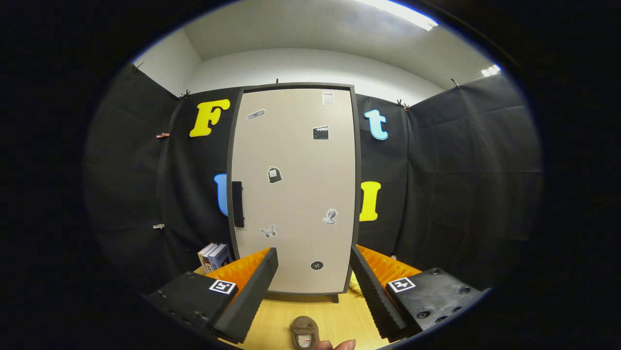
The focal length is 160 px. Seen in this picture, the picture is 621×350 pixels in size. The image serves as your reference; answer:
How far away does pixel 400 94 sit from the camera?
1.13m

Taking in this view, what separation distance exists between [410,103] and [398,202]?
1.07m

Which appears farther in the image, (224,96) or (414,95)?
(414,95)

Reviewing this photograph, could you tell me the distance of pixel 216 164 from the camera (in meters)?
0.84

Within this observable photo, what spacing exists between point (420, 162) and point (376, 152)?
335 mm

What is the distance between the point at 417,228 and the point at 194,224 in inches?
58.19

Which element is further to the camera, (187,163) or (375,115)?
(375,115)

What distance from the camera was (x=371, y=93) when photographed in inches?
43.10

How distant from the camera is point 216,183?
0.83 meters

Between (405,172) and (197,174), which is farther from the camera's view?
(405,172)

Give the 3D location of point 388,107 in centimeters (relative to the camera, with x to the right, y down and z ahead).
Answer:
(60.7, -70.2, 108.1)

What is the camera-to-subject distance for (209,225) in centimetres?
81.0

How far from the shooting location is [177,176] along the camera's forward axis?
0.75 meters

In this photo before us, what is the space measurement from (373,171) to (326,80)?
909 mm

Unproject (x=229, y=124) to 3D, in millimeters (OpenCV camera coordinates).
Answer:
(-557, -422, 867)

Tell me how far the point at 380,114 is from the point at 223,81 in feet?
4.39

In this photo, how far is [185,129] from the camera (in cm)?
78.8

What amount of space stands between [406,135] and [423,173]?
370 mm

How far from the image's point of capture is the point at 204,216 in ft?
2.62

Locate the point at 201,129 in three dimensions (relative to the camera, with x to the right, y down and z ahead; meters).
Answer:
(-0.778, -0.410, 0.828)

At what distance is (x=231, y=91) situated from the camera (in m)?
0.87
